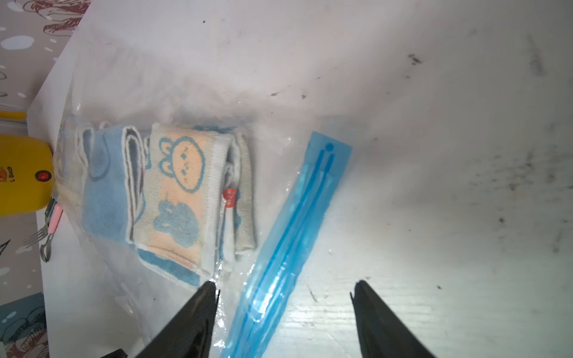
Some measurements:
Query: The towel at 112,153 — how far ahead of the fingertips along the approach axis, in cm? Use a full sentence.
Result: The fingertips would draw even with the towel at 112,153 after a forward move of 16.8 cm.
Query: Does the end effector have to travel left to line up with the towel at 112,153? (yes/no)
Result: Yes
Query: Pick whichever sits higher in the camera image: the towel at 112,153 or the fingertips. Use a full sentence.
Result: The towel at 112,153 is higher in the camera image.
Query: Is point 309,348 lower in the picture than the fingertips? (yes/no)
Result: Yes.
